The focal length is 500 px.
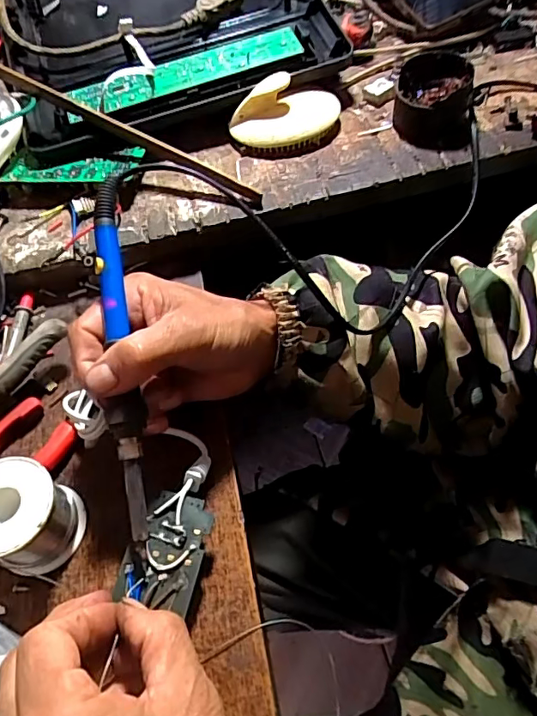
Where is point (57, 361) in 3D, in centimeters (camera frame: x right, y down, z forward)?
(-15.4, 0.2, 36.8)

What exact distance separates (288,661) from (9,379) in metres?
0.849

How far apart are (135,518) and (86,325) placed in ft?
0.354

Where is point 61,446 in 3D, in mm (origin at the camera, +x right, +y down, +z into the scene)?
(-132, 56, 321)

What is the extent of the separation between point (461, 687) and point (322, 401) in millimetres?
305

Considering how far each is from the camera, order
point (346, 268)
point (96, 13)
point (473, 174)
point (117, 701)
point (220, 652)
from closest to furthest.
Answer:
point (117, 701), point (220, 652), point (346, 268), point (473, 174), point (96, 13)

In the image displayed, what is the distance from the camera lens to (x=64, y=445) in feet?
1.058

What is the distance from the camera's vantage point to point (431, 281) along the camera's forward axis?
1.292 feet

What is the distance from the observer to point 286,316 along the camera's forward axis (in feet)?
1.044

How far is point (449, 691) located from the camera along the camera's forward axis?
443 millimetres

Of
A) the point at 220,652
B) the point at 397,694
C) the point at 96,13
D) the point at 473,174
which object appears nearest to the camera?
the point at 220,652

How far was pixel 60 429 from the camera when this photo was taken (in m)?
0.327

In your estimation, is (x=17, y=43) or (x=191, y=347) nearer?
(x=191, y=347)

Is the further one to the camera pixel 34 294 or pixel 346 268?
pixel 34 294

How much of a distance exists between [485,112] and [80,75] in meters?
0.360

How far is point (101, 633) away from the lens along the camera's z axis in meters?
0.232

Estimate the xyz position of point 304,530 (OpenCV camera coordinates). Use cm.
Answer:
(4.1, 19.8, 58.1)

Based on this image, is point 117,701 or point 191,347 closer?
point 117,701

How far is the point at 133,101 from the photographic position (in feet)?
1.402

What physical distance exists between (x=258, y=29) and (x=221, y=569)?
0.461 meters

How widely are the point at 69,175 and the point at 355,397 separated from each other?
0.287 metres

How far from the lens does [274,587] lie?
60.1cm

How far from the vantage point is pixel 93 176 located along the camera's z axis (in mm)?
402
